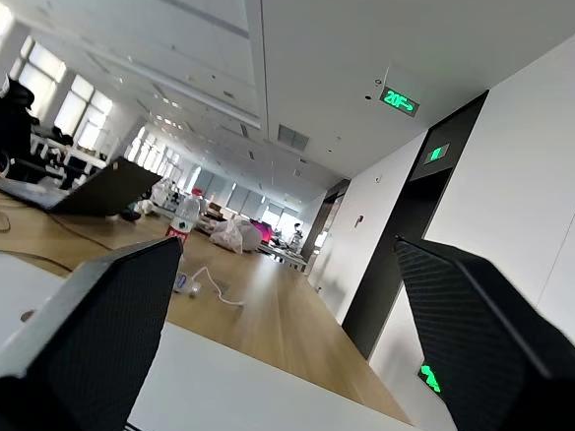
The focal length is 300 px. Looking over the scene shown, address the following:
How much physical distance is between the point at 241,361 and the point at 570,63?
2.297 metres

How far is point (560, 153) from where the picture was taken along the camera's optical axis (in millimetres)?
1443

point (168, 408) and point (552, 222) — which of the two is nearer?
point (168, 408)

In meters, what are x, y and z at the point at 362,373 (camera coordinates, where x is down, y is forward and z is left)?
(0.326, 0.601, -0.155)

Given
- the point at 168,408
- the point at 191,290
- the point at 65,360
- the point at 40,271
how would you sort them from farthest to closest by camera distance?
1. the point at 191,290
2. the point at 40,271
3. the point at 168,408
4. the point at 65,360

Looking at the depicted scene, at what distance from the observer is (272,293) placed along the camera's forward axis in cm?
93.5

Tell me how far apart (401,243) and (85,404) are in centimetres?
8.9

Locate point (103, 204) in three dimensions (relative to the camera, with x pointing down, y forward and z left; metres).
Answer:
(-0.034, 0.933, 0.564)

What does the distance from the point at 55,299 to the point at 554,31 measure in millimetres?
2580

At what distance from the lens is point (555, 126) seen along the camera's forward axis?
1551mm

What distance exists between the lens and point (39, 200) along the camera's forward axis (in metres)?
0.768

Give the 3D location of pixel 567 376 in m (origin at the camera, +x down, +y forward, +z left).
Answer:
(0.025, 0.045, -0.044)

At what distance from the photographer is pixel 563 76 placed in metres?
1.653

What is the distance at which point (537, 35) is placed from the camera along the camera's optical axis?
1.809 metres

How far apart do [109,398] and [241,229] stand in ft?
4.993

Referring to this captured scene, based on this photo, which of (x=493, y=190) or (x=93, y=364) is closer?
(x=93, y=364)

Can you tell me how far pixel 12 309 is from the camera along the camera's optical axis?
0.326 m

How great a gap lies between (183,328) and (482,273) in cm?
47.9

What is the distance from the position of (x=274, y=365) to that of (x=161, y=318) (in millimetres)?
437

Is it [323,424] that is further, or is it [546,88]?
[546,88]

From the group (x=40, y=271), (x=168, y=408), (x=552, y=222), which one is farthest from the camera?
(x=552, y=222)

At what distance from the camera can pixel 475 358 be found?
0.062m

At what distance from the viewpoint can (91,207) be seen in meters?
0.889
